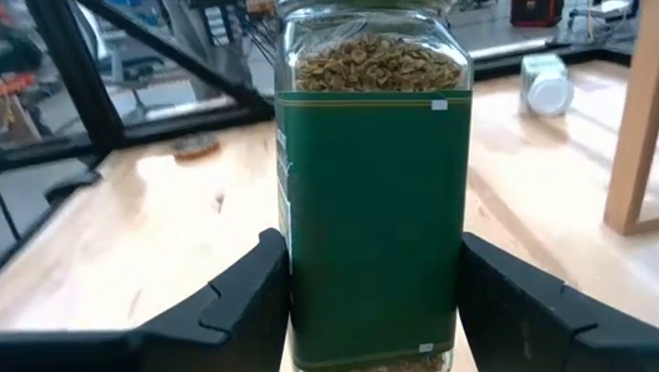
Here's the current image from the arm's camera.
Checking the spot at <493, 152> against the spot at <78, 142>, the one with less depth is the spot at <493, 152>.
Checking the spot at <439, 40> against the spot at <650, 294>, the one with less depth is the spot at <439, 40>.
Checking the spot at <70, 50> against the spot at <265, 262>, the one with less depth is the spot at <265, 262>.
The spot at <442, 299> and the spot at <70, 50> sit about 0.582 m from each other.
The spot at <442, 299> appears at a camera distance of 0.096 m.
